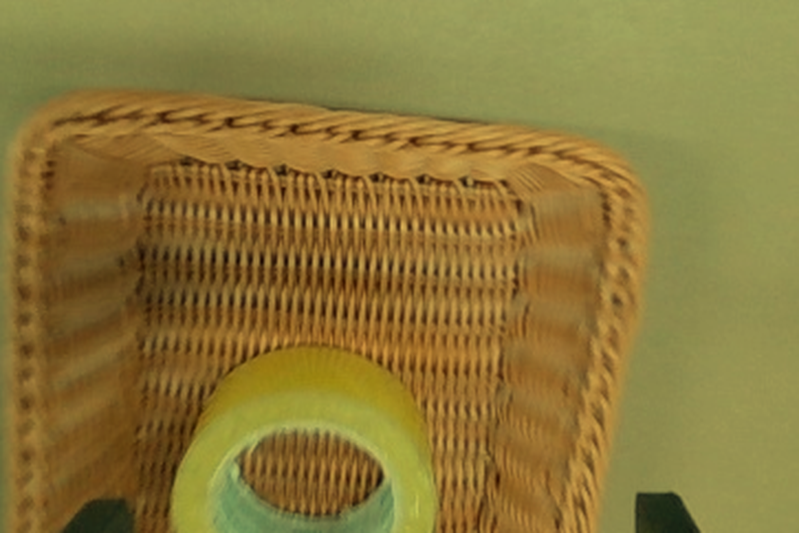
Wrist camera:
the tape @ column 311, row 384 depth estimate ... 36 cm
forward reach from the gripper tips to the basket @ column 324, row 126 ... 16 cm
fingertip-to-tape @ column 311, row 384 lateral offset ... left: 4 cm
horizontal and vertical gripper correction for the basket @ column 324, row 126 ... left: 3 cm, up: 7 cm
